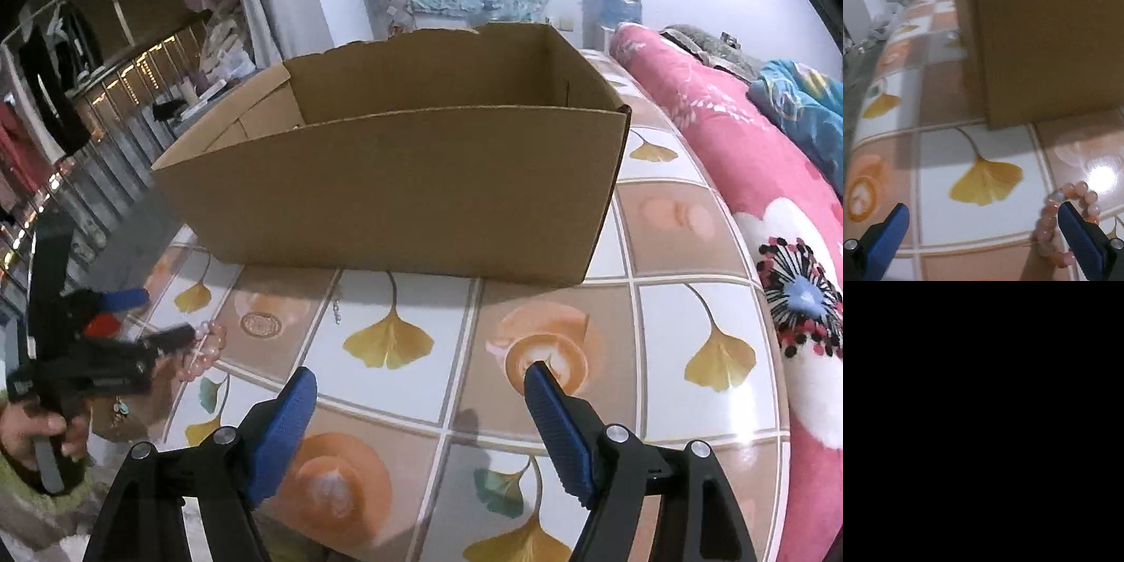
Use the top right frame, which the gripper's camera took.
Q: Estimate the camera's range to point x=892, y=166.
(1) 143.2 centimeters (2) 30.7 centimeters (3) 66.3 centimeters (4) 14.2 centimeters
A: (4) 14.2 centimeters
Q: What is the true 3D distance from the cardboard box @ x=1076, y=47 to point x=992, y=122?
(1) 34.4 centimeters (2) 8.0 centimeters (3) 3.9 centimeters (4) 16.6 centimeters
A: (2) 8.0 centimeters
Q: Range to point x=1117, y=124?
(1) 15.1 centimeters (2) 4.5 centimeters (3) 8.3 centimeters
A: (1) 15.1 centimeters
Q: depth of the cardboard box @ x=1076, y=47
(1) 17.4 centimeters (2) 9.4 centimeters (3) 32.1 centimeters
A: (2) 9.4 centimeters
Q: Am I right that point x=992, y=122 is closer to the camera than point x=845, y=88, or not?
(1) Yes (2) No
A: (1) Yes
Q: Judge whether point x=1099, y=162 lies more than 6 centimeters away from the camera.
(1) No (2) Yes
A: (2) Yes
Q: Measure point x=1087, y=263 to point x=1099, y=162, straight line.
(1) 9.1 centimeters (2) 14.6 centimeters (3) 5.7 centimeters
A: (1) 9.1 centimeters
Q: Which would the camera see as farther away: point x=1067, y=53 or point x=1087, y=263?
(1) point x=1087, y=263 (2) point x=1067, y=53
A: (2) point x=1067, y=53
